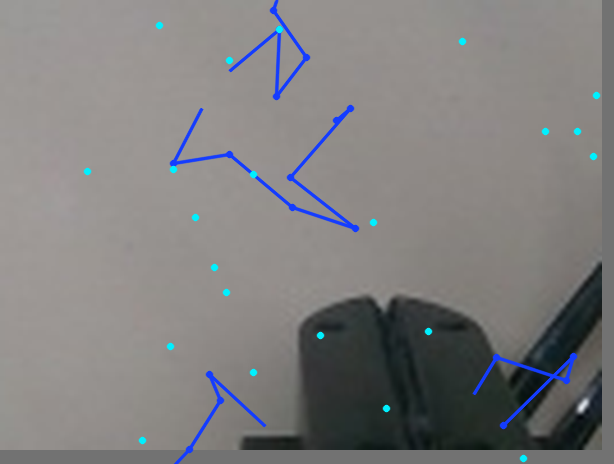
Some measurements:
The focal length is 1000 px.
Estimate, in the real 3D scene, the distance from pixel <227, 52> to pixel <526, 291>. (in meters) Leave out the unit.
0.047
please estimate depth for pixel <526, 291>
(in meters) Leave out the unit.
0.116
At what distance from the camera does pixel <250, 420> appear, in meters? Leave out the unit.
0.113
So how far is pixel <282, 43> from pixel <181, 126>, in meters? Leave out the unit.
0.017
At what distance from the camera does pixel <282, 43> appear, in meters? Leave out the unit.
0.128
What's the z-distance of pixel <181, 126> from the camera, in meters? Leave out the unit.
0.125
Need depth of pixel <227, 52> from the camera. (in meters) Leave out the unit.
0.128
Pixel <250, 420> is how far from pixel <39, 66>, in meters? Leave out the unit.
0.053
